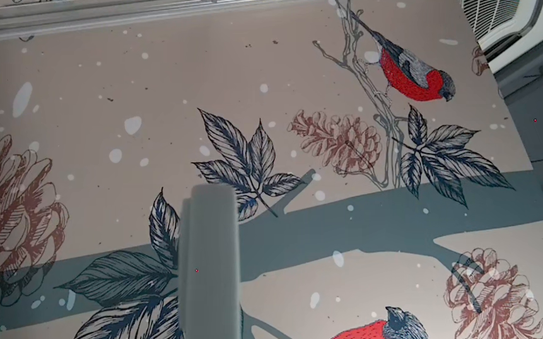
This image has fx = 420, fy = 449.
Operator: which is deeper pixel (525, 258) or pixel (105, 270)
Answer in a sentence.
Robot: It's pixel (525, 258).
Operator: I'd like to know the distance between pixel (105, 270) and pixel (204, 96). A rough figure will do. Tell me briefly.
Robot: Around 33 centimetres, point to point.
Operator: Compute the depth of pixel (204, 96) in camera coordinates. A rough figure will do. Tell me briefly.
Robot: 77 centimetres, roughly.
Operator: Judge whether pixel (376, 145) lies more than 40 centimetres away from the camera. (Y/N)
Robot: Y
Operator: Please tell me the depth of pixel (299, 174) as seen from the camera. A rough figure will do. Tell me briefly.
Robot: Approximately 77 centimetres.
